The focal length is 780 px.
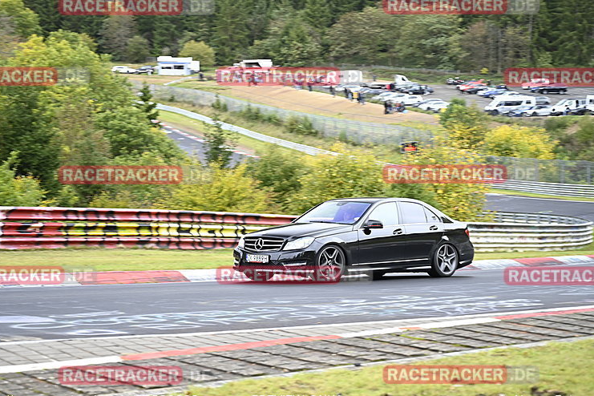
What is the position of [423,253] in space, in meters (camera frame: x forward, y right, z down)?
(15.47, 2.50, 1.10)

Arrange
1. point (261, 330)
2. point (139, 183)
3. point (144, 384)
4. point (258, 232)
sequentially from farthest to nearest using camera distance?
point (139, 183) > point (258, 232) > point (261, 330) > point (144, 384)

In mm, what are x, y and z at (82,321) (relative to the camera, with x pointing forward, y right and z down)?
(9159, -2501, 1438)

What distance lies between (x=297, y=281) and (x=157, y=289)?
8.84 ft

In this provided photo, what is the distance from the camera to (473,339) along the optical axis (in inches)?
313

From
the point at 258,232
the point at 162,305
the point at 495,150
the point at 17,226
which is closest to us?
the point at 162,305

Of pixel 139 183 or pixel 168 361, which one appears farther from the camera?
pixel 139 183

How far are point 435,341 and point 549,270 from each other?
12117 mm

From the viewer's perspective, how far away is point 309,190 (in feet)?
90.7

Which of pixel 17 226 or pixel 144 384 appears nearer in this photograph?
pixel 144 384

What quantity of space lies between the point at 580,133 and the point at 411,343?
6975 cm

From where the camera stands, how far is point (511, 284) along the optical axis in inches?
566

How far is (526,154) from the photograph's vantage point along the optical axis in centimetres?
6142

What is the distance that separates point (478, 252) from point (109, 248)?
37.8 ft

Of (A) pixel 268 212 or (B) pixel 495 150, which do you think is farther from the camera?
(B) pixel 495 150

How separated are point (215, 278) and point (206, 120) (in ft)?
193

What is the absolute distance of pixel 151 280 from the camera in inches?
561

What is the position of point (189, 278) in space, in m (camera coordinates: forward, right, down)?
(14.82, -2.03, 1.52)

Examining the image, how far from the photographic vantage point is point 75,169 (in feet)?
109

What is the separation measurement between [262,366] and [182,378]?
79 cm

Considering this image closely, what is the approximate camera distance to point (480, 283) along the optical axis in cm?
1471

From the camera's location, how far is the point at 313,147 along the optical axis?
62.3m

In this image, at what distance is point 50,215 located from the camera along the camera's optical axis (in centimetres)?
1887
